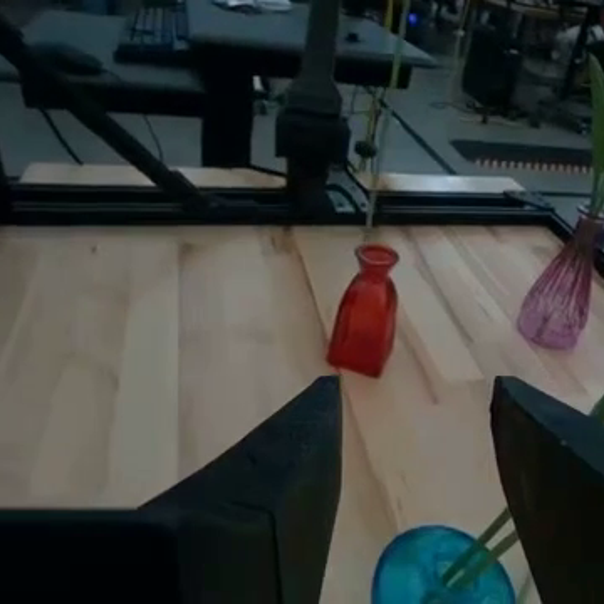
- If a cord tied at the lens exactly reached the purple vase at column 554, row 312, would it be too short for the blue vase at column 423, row 551?
Options: yes | no
- no
- In the camera's image, would moving the red vase at column 363, row 333 straight to the left head it toward the purple vase at column 554, row 312?
Options: yes | no
- no
- If pixel size alone were used to judge real size, would that method underestimate or overestimate the red vase at column 363, row 333 relative to the blue vase at column 423, row 551?
Options: overestimate | underestimate
- underestimate
- Suppose a robot labels objects in order along a horizontal pass, and the blue vase at column 423, row 551 gets a later label than the purple vase at column 554, row 312. Did it start at the right or left?
Options: right | left
- right
